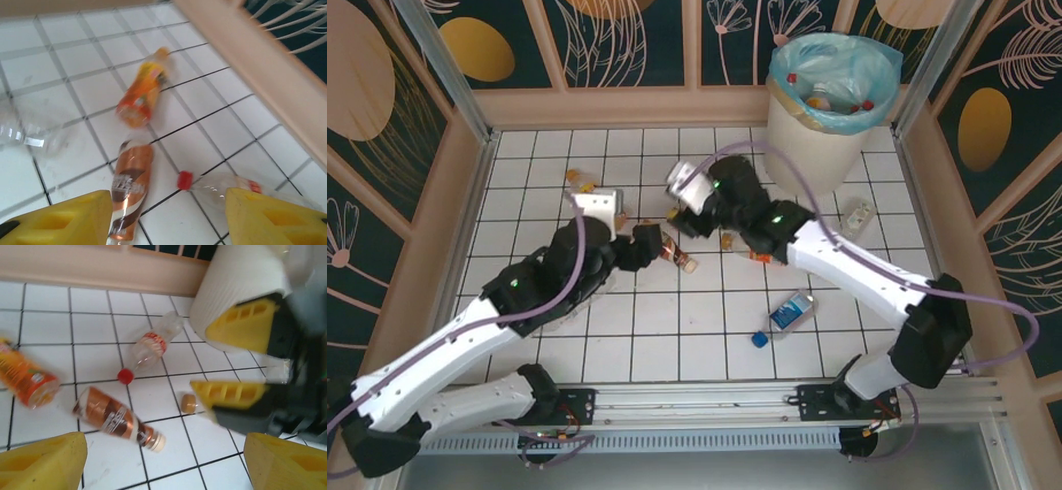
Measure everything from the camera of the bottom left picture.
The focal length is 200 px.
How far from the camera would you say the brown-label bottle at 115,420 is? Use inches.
I'd estimate 12.6 in.
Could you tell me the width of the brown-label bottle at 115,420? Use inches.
1.9 in wide.
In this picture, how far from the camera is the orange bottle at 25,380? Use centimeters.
Around 30.6 cm.
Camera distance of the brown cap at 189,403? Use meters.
0.400 m, roughly.
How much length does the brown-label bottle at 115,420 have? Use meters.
About 0.166 m.
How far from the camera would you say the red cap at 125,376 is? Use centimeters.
Roughly 39.5 cm from the viewpoint.
